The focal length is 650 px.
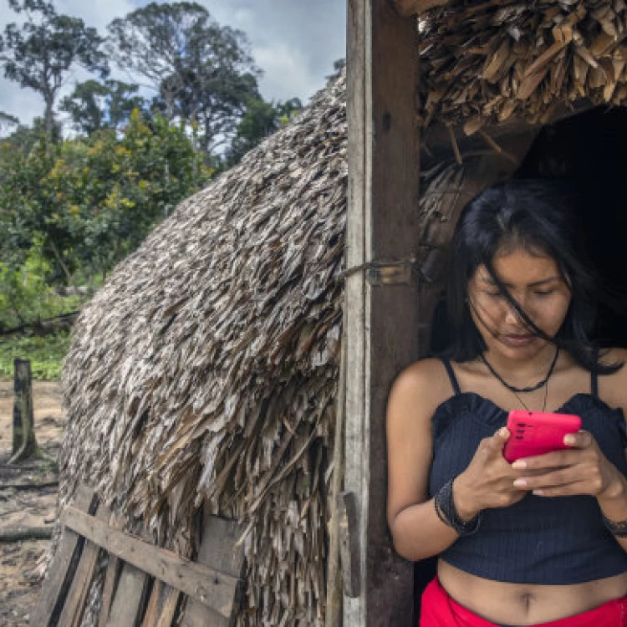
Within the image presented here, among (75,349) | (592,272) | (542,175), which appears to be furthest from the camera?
(75,349)

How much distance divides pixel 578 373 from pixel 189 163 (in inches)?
410

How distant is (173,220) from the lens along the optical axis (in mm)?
5566

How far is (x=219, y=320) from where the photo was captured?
2629 mm

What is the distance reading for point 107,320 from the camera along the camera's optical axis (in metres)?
4.51

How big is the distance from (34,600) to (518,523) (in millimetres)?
4126

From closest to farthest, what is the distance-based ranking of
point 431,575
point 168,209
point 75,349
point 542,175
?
point 431,575 < point 542,175 < point 75,349 < point 168,209

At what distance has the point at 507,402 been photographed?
1.59 meters

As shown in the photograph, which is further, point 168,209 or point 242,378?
point 168,209

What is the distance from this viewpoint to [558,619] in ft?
4.67

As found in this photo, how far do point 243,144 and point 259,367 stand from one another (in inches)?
797

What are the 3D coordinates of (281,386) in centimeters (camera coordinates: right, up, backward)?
(-11, -26, -228)

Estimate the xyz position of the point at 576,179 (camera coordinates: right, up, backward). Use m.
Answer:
(1.00, 0.51, -2.46)

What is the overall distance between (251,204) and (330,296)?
52.6 inches

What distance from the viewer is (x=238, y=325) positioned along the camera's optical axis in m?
2.46

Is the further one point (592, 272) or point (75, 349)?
point (75, 349)

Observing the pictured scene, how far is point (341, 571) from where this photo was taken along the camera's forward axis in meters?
1.73

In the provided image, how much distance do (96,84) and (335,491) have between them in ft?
121

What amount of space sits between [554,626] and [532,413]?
53 centimetres

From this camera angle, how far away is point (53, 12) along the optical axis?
34906mm

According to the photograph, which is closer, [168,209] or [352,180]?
[352,180]

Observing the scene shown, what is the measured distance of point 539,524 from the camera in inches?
58.2

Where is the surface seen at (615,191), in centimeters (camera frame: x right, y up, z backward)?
(116, 47, -248)
